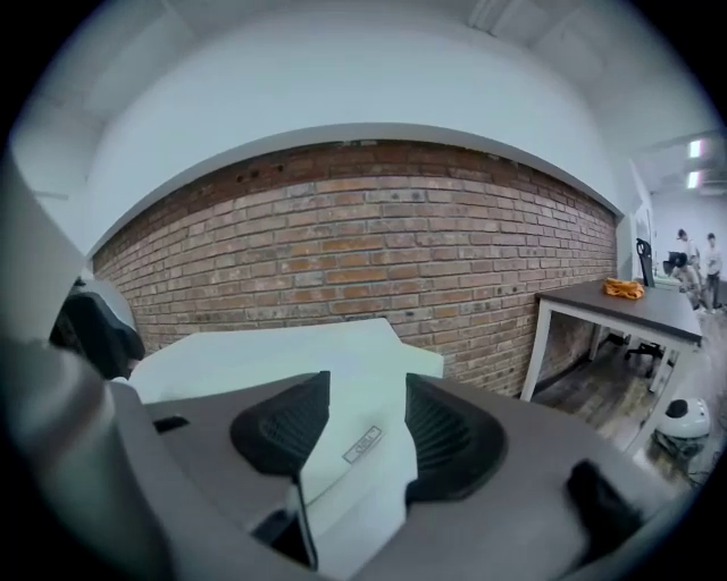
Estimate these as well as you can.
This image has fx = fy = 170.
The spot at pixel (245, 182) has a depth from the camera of 570 millimeters.
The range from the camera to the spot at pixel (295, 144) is 509 millimeters.
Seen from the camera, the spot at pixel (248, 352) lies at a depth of 407 millimeters.
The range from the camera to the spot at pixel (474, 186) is 626 millimeters.
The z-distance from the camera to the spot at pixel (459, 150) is 595 millimeters.
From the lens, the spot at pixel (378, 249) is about 646 millimeters away.
